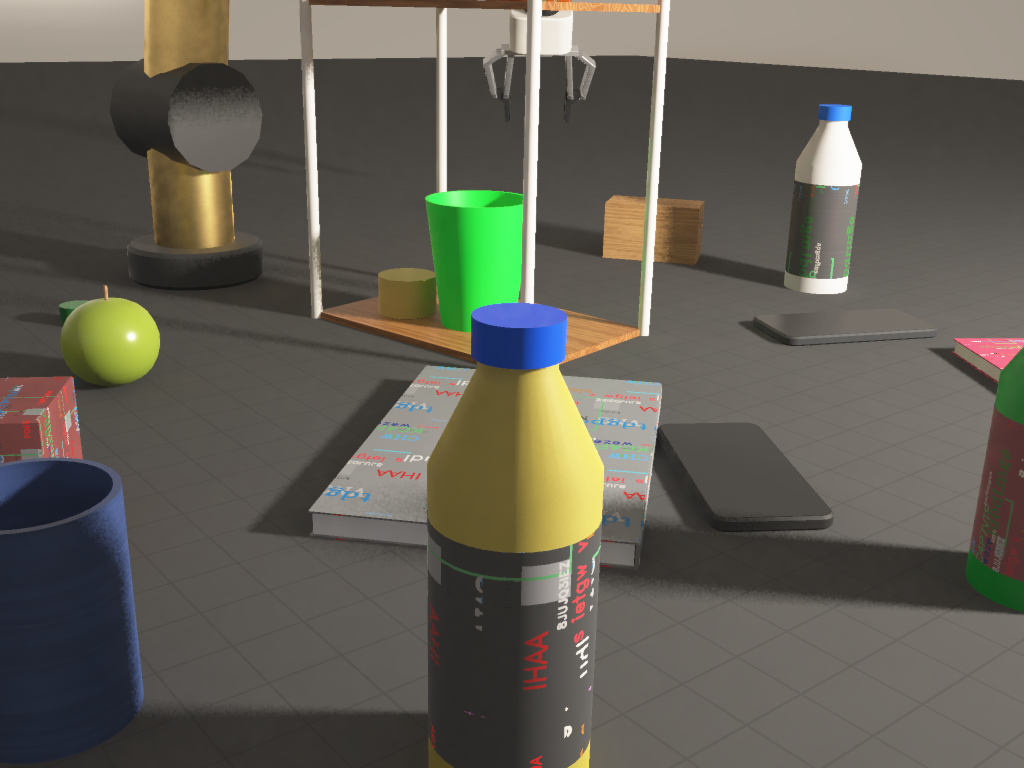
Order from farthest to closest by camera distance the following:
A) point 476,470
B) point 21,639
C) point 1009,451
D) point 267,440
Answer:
point 267,440 → point 1009,451 → point 21,639 → point 476,470

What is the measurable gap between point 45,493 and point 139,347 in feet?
1.13

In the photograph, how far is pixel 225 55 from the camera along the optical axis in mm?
1020

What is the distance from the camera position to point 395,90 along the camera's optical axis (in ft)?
11.61

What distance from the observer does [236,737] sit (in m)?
0.41

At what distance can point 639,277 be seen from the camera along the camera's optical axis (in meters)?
1.12

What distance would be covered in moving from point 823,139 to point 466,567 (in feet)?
2.67

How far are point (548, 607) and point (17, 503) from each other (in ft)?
0.71

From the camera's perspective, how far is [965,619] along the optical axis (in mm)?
496

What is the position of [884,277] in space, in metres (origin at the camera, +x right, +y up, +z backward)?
(0.390, 0.111, -1.144)

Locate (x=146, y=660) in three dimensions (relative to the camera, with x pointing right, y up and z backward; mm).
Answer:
(-151, -114, -452)

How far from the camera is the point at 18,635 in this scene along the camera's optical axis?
37.3 centimetres

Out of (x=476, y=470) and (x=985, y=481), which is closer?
(x=476, y=470)

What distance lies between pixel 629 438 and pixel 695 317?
0.35 meters

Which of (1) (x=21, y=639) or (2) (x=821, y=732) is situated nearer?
(1) (x=21, y=639)

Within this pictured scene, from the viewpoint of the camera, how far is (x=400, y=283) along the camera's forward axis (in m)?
0.92

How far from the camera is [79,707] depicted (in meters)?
0.39
